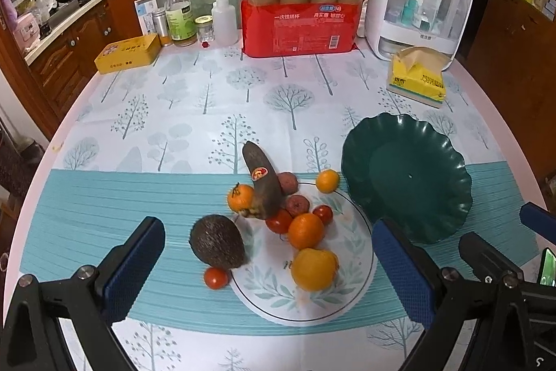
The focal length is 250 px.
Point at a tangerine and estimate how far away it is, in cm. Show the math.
Position in the image: (306, 232)
Edges: (287, 234), (324, 227)
Apparent span = √((324 - 287)² + (234 - 227)²) = 38 px
True span ≈ 4.4 cm
Distance = focal length × true span / apparent span = 250 × 4.4 / 38 = 28.9 cm
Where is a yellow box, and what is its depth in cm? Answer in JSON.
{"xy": [136, 52], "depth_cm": 55.4}
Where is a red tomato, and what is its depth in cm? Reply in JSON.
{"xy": [216, 278], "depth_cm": 25.8}
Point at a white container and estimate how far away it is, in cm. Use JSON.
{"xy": [225, 26], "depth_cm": 58.1}
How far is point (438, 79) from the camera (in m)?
0.44
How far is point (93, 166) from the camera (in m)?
0.38
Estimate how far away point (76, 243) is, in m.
0.29
